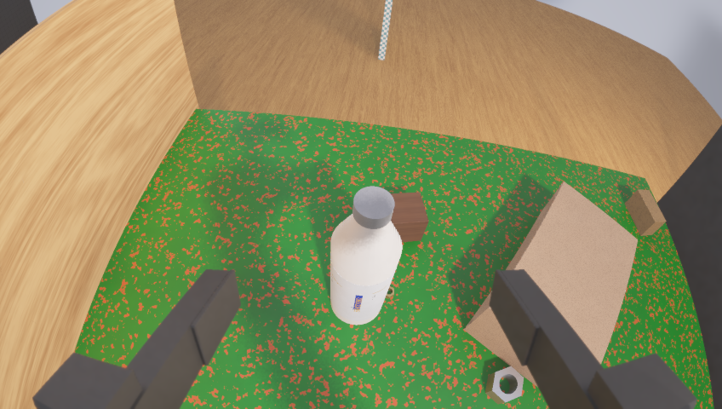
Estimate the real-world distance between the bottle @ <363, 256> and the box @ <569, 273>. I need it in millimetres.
266
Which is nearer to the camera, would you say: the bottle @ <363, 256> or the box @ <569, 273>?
bottle
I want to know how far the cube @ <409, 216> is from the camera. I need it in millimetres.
423
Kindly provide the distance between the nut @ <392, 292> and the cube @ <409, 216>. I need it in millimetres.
97
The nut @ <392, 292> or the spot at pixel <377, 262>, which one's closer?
spot at pixel <377, 262>
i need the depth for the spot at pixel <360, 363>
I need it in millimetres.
352
